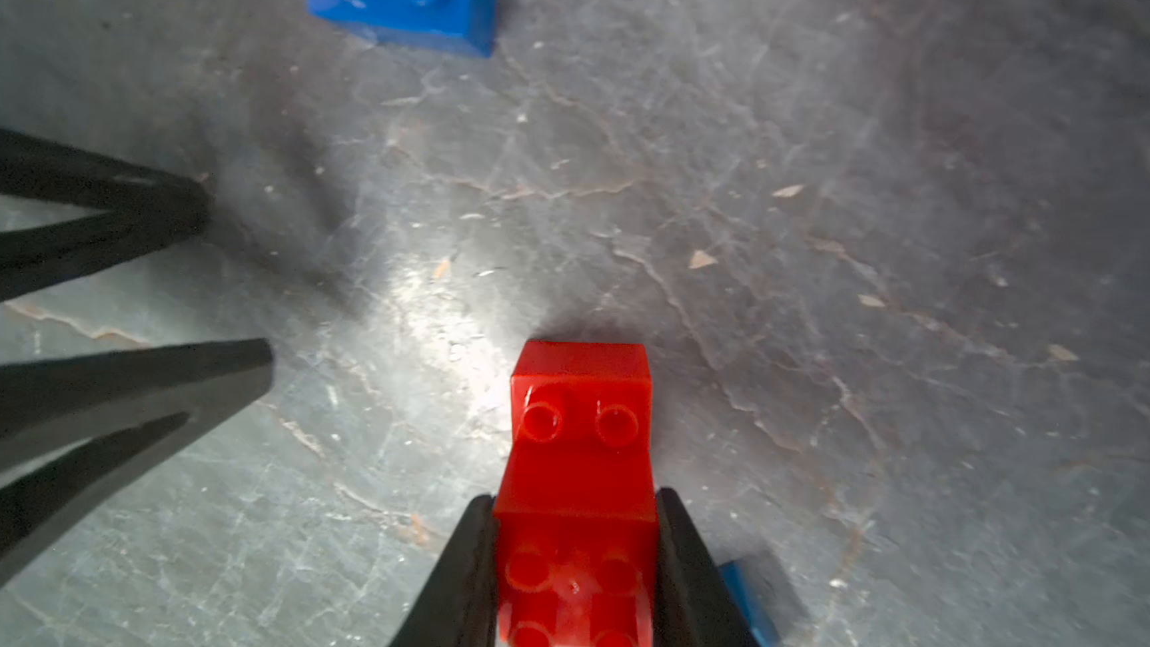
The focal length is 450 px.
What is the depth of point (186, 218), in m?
0.11
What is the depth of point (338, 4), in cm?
8.6
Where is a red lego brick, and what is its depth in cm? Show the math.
Position in the image: (577, 491)
Edge pixels: (496, 501), (655, 507)
Size in pixels = sqrt((655 - 496)^2 + (507 - 501)^2) = 159 px
Real size ≈ 3.0 cm
Depth = focal length * real size / size in pixels = 450 * 3.0 / 159 = 8.5 cm
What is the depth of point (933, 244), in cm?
10.5
